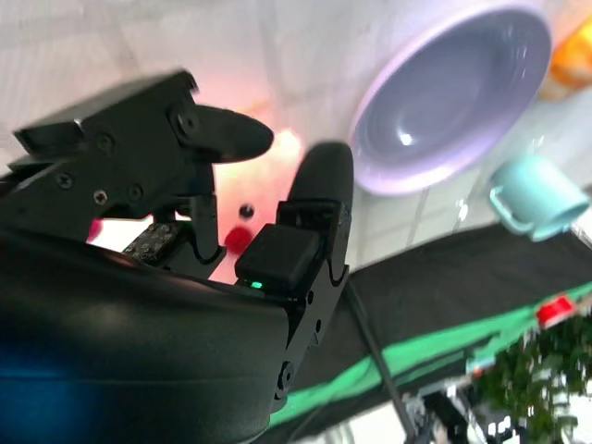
Give me the depth of the plate seen at (453, 92).
A) 346 millimeters
B) 87 millimeters
C) 174 millimeters
Answer:
A
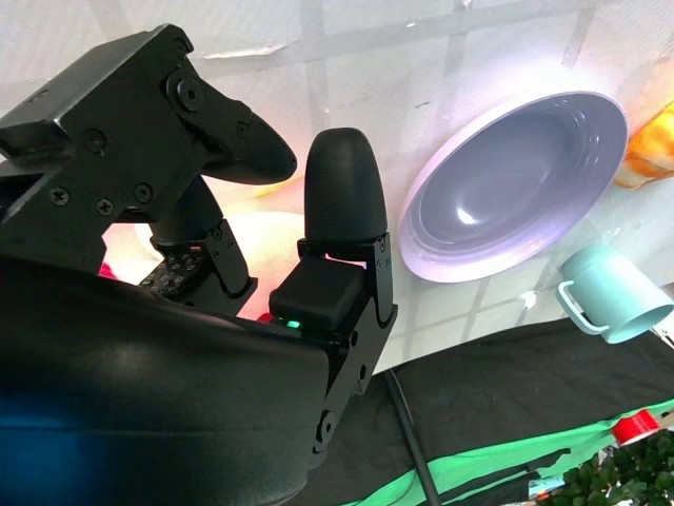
Give me the depth of the plate seen at (516, 185).
A) 704 millimeters
B) 1355 millimeters
C) 366 millimeters
Answer:
C
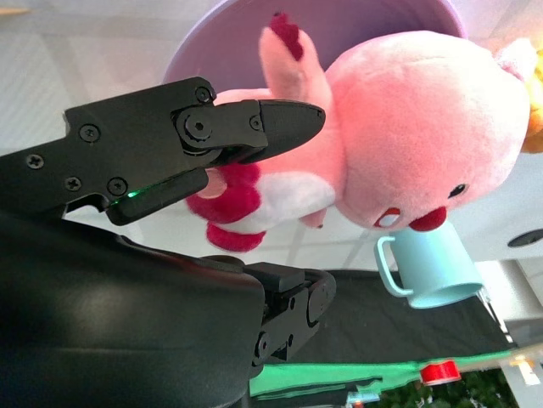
Give me the depth of the doll seen at (424, 144).
A) 140 millimeters
B) 281 millimeters
Answer:
A
